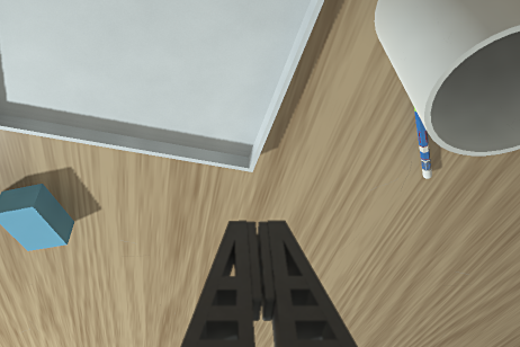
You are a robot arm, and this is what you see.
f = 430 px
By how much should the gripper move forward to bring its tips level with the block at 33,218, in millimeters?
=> Still 167 mm.
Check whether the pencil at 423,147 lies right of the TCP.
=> Yes.
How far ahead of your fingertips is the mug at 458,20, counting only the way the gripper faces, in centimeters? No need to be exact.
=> About 12 cm along the axis.
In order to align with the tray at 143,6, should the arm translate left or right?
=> Going by the photo, left.
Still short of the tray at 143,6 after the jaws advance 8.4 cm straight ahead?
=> Yes.
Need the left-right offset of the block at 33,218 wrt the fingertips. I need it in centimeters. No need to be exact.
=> Roughly 18 cm left.
